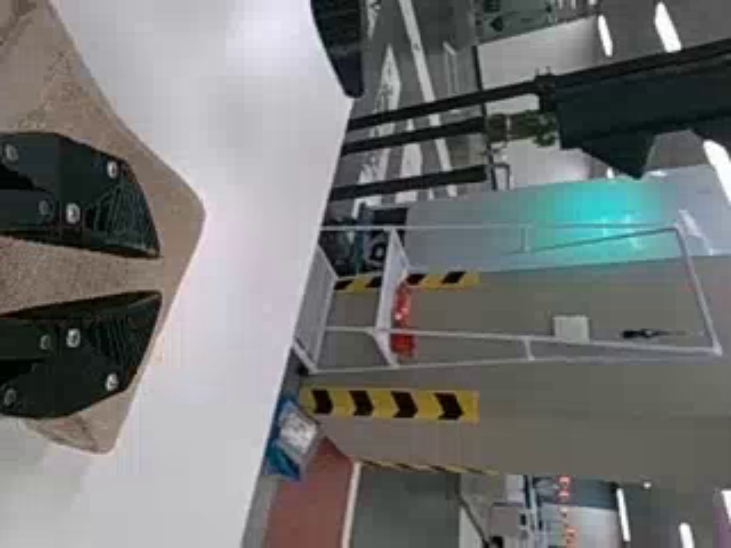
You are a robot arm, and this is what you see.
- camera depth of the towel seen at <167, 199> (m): 0.32
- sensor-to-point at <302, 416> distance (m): 2.05
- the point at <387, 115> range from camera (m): 2.07
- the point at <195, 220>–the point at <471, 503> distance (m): 7.16
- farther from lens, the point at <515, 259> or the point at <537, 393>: point at <515, 259>
